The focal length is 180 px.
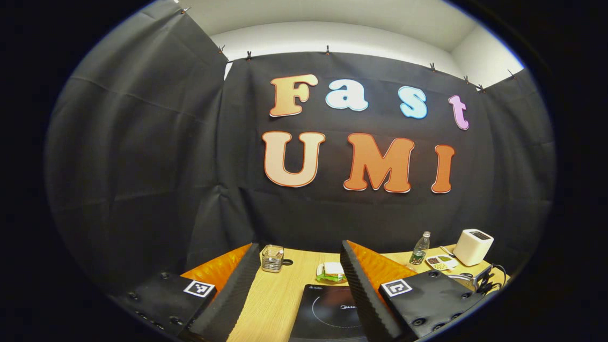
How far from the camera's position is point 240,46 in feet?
2.631

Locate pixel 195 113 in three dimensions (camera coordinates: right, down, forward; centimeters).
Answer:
(-47.8, -28.8, 61.1)

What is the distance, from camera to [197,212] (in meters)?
0.642

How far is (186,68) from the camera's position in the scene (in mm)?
481

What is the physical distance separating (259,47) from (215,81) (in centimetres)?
45.0

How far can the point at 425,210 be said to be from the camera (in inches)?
28.61

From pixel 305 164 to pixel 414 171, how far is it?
1.817 feet

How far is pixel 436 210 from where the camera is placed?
28.29 inches

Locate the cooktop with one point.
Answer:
[328,320]

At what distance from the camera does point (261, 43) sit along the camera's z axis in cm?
81.2

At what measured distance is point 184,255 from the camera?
0.515m

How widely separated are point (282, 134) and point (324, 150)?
8.97 inches

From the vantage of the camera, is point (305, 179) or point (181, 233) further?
point (305, 179)

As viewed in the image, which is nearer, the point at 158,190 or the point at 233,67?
the point at 158,190

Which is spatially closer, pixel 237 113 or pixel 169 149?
pixel 169 149

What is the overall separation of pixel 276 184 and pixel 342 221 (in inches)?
15.10

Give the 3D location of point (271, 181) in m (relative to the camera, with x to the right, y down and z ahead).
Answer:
(-0.158, 0.062, 0.832)

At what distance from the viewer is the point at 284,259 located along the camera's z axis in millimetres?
641
